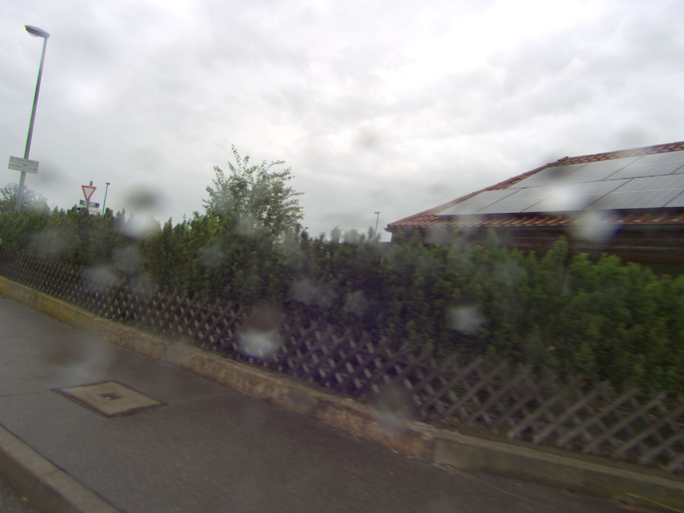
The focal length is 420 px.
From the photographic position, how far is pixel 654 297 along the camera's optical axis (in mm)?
3520

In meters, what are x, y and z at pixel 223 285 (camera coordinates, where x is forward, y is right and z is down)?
(5.08, -1.43, 0.34)

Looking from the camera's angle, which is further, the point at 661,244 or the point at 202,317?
the point at 661,244

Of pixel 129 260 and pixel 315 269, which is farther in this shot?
pixel 129 260

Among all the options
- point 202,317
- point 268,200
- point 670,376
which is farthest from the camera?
point 268,200

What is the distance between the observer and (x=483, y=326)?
3644 mm

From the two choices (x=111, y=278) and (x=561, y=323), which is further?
(x=111, y=278)

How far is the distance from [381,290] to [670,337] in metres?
2.49

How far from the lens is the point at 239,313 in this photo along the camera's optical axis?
16.4ft

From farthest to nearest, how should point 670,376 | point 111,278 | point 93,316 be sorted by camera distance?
1. point 111,278
2. point 93,316
3. point 670,376

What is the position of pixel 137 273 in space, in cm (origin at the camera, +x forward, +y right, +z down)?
(610, -297, 25)

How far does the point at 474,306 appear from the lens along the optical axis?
3.81 m

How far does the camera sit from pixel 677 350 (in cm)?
356

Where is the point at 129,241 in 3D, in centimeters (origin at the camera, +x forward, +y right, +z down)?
(621, -314, -21)

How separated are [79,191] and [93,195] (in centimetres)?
90

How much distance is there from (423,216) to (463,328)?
21.5 feet

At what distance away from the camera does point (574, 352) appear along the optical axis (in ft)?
11.8

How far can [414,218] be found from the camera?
1004 centimetres

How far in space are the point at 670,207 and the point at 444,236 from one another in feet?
12.3

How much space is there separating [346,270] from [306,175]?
116 centimetres

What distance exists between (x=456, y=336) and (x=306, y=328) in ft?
5.11

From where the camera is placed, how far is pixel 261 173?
9.89 m

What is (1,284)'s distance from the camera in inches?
329
